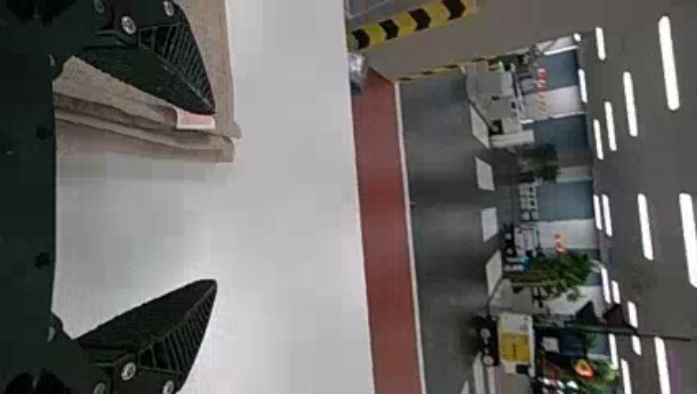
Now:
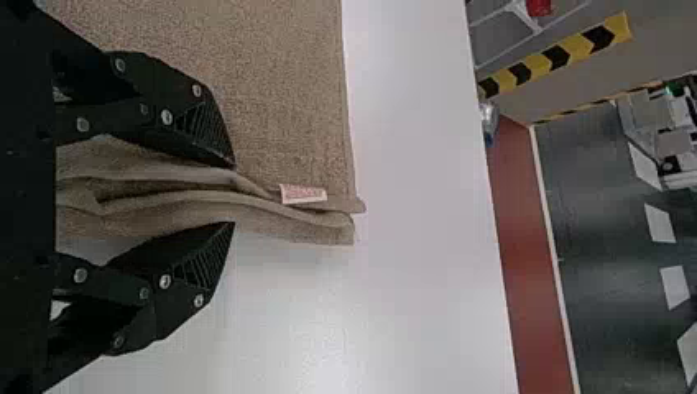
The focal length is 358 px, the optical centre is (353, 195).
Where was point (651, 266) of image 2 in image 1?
[474, 207]
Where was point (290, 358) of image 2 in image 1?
[174, 260]
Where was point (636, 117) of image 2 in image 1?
[479, 84]
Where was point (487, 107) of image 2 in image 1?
[358, 58]
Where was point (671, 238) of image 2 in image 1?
[491, 186]
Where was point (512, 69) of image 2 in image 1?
[382, 24]
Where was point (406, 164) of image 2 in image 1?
[280, 100]
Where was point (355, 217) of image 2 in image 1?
[234, 141]
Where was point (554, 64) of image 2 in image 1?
[418, 26]
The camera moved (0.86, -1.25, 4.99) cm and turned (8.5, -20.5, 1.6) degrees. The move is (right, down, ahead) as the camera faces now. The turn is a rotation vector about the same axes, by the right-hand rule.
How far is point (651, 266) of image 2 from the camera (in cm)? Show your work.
In image 1: (474, 207)
Lens distortion: small
With the camera's turn undone = (474, 207) rotated by (-8.5, 20.5, -1.6) degrees = (650, 264)
Shift in y = 264 - 266 = -2 px, too small to triangulate
Depth by eye ~ 478.4 cm
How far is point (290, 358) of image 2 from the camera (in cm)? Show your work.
In image 1: (174, 260)
Lens distortion: small
With the camera's turn undone = (174, 260) rotated by (-8.5, 20.5, -1.6) degrees = (314, 311)
Shift in y = 311 - 358 = -47 px
Pixels from centre = 311 - 195 = 116 px
Depth = (focal length * move down - pixels from centre * move ahead) / shift = (358 * (-1.25) - 116 * 4.99) / (-47) = (-447.5 - 578.84) / (-47) = -1026.34 / (-47) = 21.8 cm
